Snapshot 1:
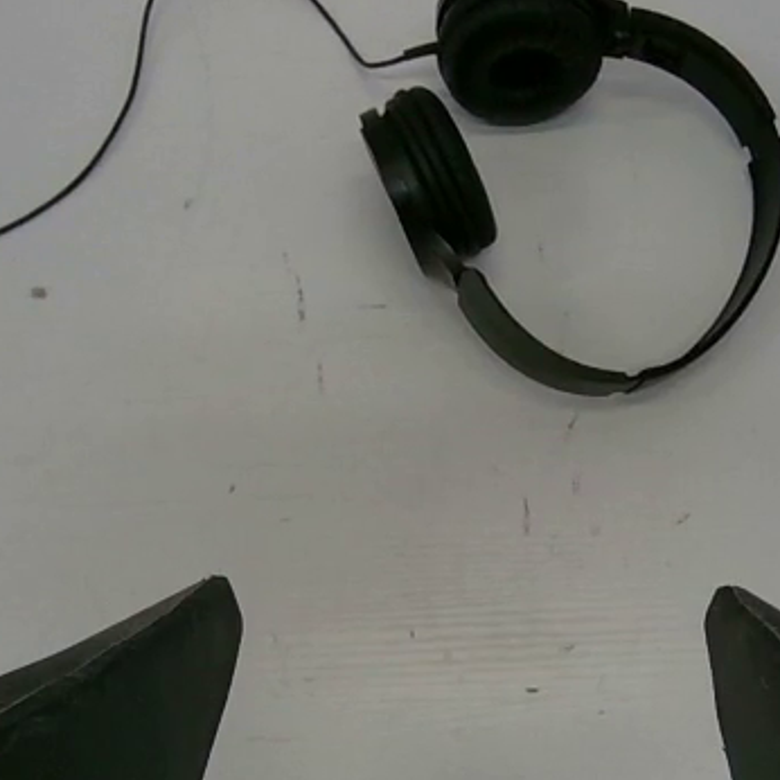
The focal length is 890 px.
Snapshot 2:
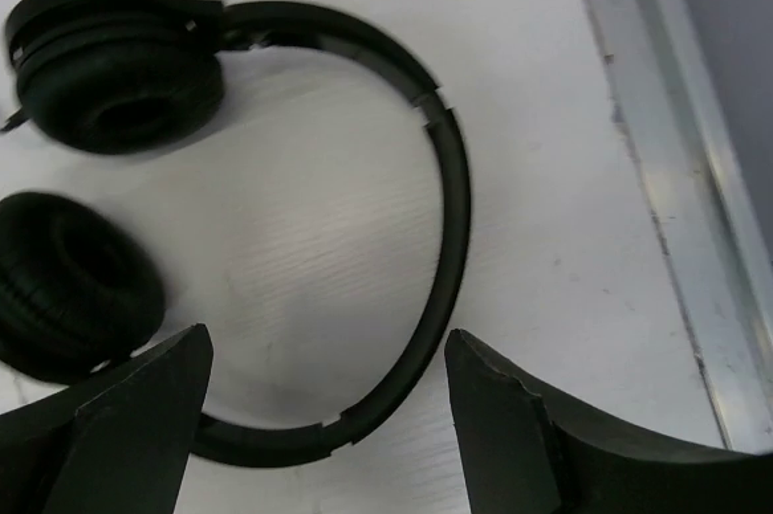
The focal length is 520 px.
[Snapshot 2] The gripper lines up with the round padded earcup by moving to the left.
